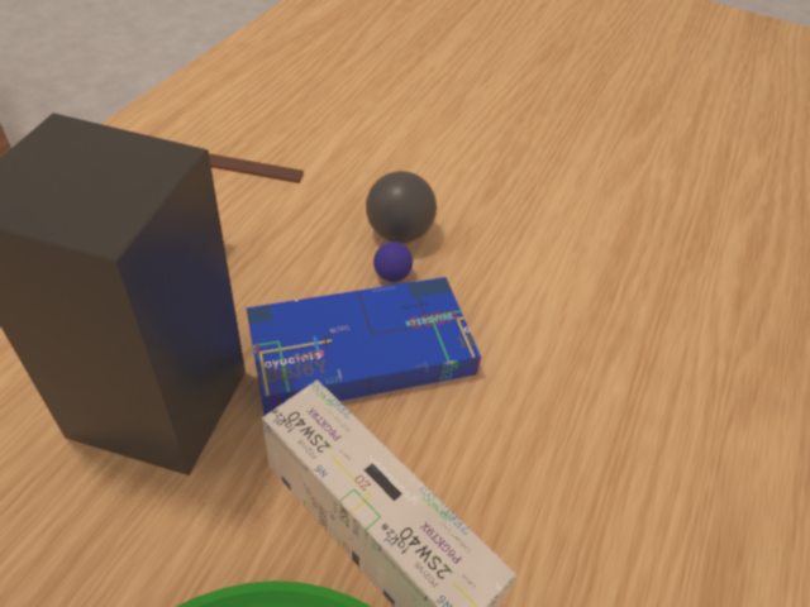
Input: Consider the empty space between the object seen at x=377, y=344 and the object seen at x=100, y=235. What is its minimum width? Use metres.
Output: 0.007
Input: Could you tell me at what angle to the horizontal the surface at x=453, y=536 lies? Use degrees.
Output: 0
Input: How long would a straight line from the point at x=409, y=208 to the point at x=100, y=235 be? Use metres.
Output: 0.270
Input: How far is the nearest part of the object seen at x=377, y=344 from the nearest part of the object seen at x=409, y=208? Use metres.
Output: 0.045
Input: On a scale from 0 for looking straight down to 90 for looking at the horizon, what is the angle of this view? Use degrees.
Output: 42
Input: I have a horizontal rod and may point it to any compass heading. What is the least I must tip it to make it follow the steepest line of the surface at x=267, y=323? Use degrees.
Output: 0
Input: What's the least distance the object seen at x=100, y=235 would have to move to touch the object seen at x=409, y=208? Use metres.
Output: 0.150
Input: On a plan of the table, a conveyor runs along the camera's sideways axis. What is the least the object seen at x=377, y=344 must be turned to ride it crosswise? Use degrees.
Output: 69
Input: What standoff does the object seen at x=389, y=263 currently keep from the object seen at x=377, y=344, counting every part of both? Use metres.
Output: 0.013
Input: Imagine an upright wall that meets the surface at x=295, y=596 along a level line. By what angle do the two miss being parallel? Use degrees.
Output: 58
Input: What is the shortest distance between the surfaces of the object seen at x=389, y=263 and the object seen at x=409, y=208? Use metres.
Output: 0.007
